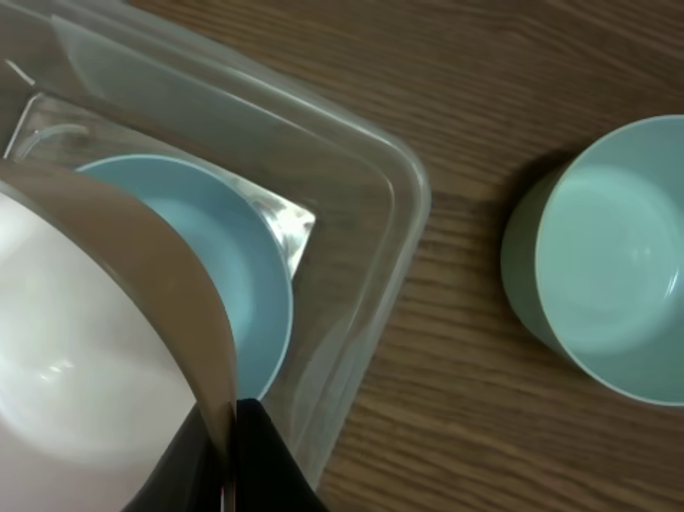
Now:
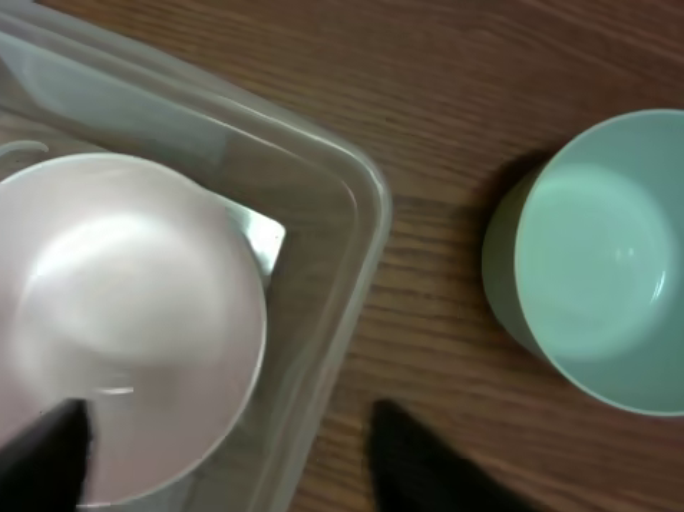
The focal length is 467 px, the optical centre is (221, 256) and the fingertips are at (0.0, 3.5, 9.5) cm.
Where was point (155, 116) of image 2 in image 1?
[205, 105]
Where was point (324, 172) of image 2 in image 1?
[366, 165]
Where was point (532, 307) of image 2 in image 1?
[548, 301]
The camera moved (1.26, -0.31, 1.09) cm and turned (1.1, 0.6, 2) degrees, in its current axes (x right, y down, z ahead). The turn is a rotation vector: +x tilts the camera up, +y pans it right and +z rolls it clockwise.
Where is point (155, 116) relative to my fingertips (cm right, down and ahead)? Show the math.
Same point in image 1: (205, 105)
Lens distortion: small
Without the rotation = (205, 105) rotated by (-1.1, -0.6, -2) degrees = (195, 116)
Parallax in x = 195 − 155 = 40 px
Pixels from centre = 195 − 221 = -26 px
Depth = (focal length × move right − pixels from centre × move ahead) / parallax = (467 × 1.26 − (-26) × 1.09) / 40 = (588.42 − (-28.34)) / 40 = 616.76 / 40 = 15.4 cm
Right of the camera = (x − centre x) × depth / focal length = (155 − 221) × 15.4 / 467 = -2.2 cm
Down from the camera = (y − centre y) × depth / focal length = (116 − 256) × 15.4 / 467 = -4.6 cm
From the fingertips = (right, down, depth) − fingertips = (-2.2, -4.6, 15.4) − (0.0, 3.5, 9.5) = (-2.2, -8.1, 5.9) cm
Between the fingers? no
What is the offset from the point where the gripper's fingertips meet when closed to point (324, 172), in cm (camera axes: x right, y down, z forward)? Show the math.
Same point in image 1: (366, 165)
Lens distortion: small
Without the rotation = (366, 165) rotated by (-1.1, -0.6, -2) degrees = (357, 170)
Parallax in x = 357 − 324 = 33 px
Pixels from centre = 357 − 221 = 136 px
Depth = (focal length × move right − pixels from centre × move ahead) / parallax = (467 × 1.26 − 136 × 1.09) / 33 = (588.42 − 148.24) / 33 = 440.18 / 33 = 13.3 cm
Right of the camera = (x − centre x) × depth / focal length = (324 − 221) × 13.3 / 467 = 2.9 cm
Down from the camera = (y − centre y) × depth / focal length = (172 − 256) × 13.3 / 467 = -2.4 cm
From the fingertips = (right, down, depth) − fingertips = (2.9, -2.4, 13.3) − (0.0, 3.5, 9.5) = (2.9, -5.9, 3.8) cm
Between the fingers? no
